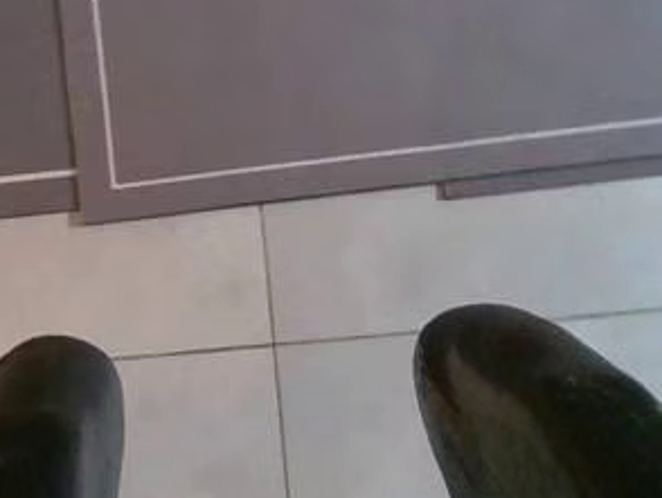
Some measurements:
Weighing the surface at (244, 478) against the surface at (525, 408) for camera distance, the nearer is the surface at (525, 408).
The camera is separated from the surface at (507, 7) by 658 mm.
The camera sees the surface at (368, 352) at a depth of 637 mm.
From the lens, the surface at (192, 366) is about 623 mm away.
In this image, the depth of the surface at (203, 390) is roughly 622 mm.
The range from the camera to the surface at (217, 167) is 630 mm.
